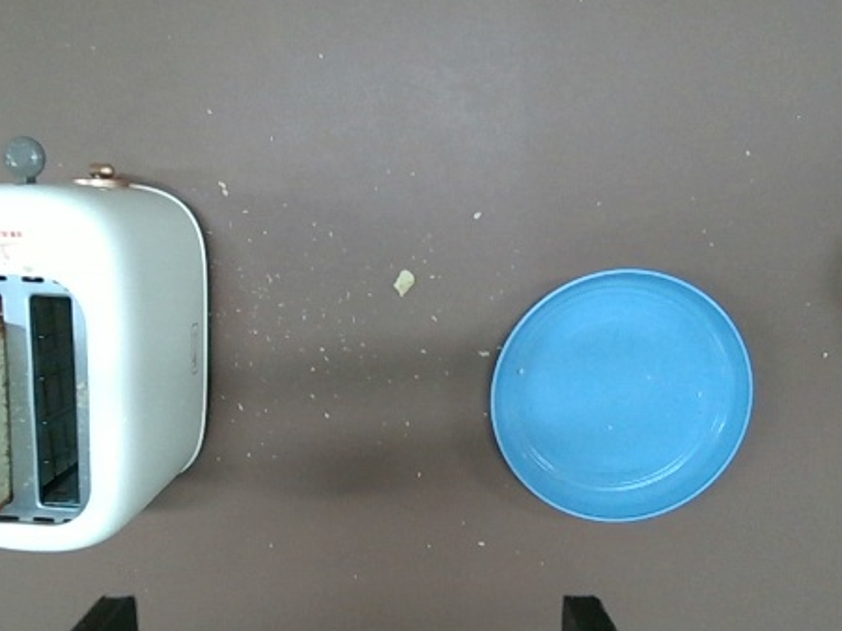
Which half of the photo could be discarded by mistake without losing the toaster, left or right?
right
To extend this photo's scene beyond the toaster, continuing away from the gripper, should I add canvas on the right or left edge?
left
